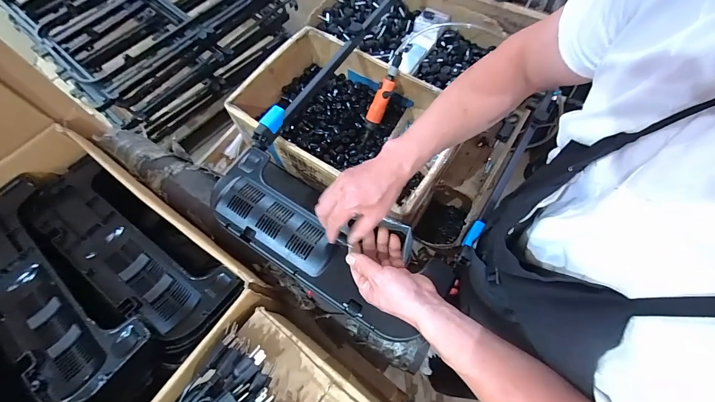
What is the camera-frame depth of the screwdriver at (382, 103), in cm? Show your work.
Edges: (399, 50), (361, 146)
Actual span across the line of sight ≈ 27.7 cm
Apparent span = sqrt((399 - 361)^2 + (146 - 50)^2) = 103 px
Focal length ≈ 320 px
Depth = focal length * actual span / apparent span = 320 * 27.7 / 103 = 86.1 cm
